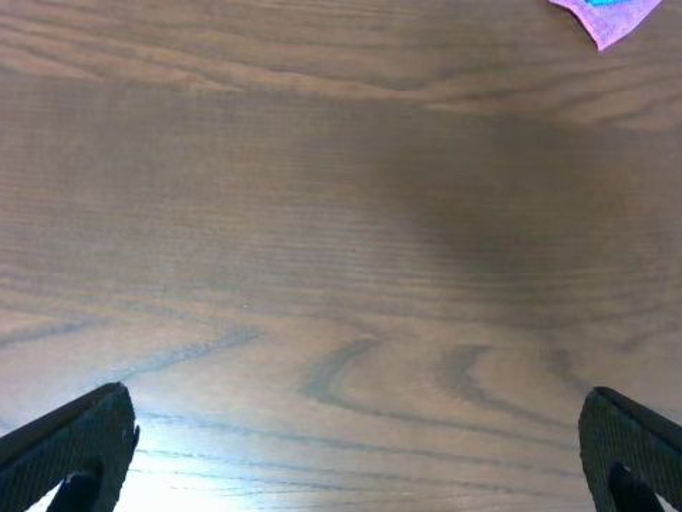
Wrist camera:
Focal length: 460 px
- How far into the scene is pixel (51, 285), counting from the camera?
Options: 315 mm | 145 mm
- 315 mm
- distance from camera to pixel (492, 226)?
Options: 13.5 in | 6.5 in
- 13.5 in
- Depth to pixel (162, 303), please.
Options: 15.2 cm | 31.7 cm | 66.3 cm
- 31.7 cm
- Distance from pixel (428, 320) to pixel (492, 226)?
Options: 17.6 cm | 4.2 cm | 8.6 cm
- 8.6 cm
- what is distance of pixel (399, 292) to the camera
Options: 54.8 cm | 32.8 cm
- 32.8 cm
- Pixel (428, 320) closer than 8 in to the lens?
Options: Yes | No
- No
